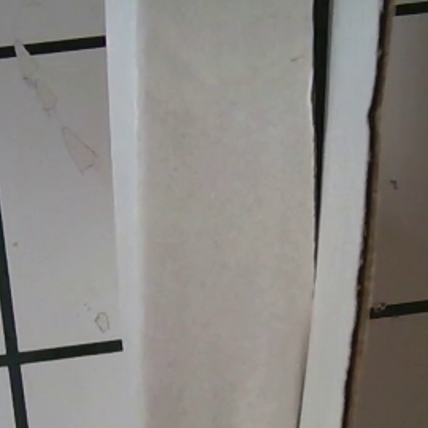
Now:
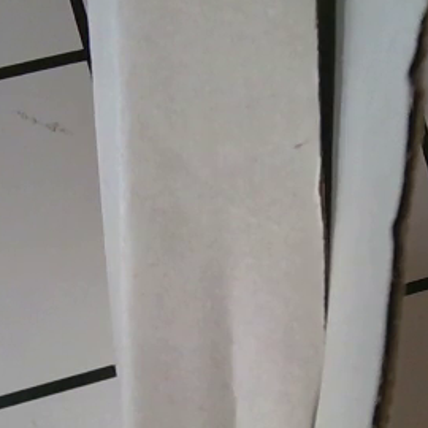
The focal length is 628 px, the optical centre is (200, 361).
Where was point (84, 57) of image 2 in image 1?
hidden
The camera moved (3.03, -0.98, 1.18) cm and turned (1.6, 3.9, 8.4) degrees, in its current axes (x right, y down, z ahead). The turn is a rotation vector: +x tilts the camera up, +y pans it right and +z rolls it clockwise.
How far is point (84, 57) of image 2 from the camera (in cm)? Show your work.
Match in image 1: hidden, so can't triangulate
Depth: about 19.9 cm
